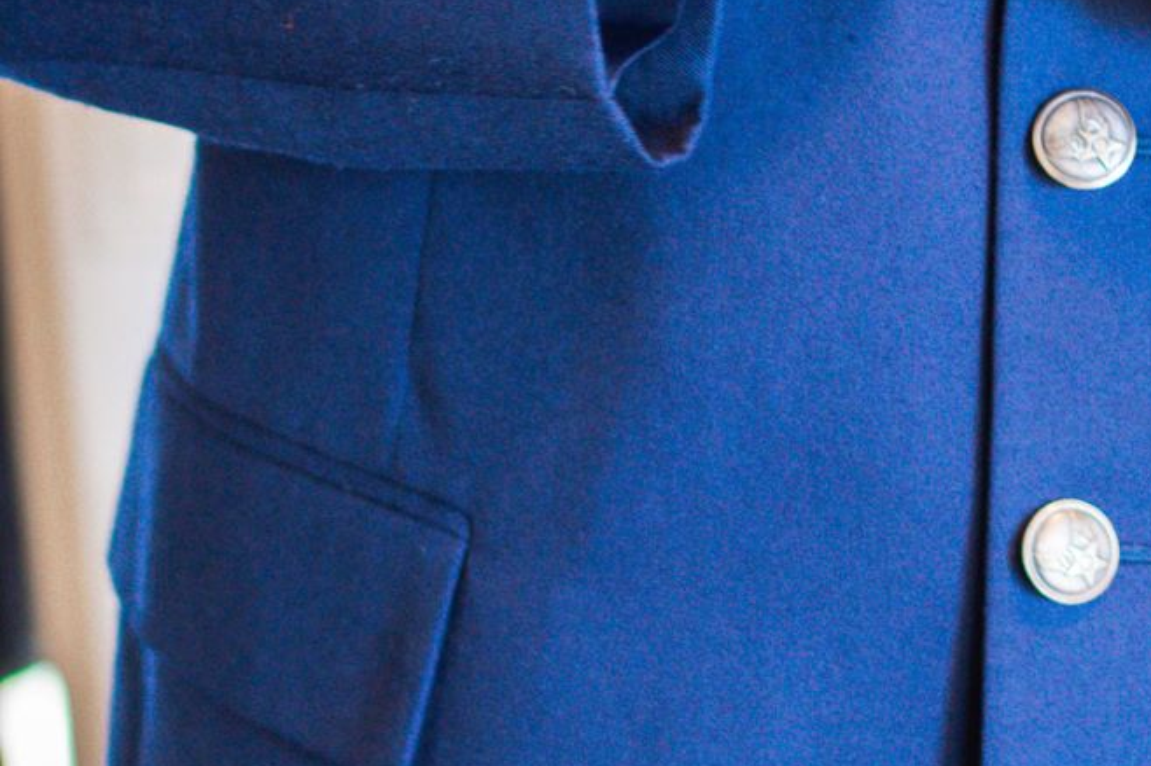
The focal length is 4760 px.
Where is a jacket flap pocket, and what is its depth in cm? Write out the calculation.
Location: (284, 579)
Edges: (137, 434), (420, 730)
Apparent size = sqrt((420 - 137)^2 + (730 - 434)^2) = 410 px
True size ≈ 10.2 cm
Distance from the camera = focal length * true size / apparent size = 4760 * 10.2 / 410 = 118.4 cm
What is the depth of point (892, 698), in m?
1.152
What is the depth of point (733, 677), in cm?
115.4
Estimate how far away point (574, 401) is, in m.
1.159
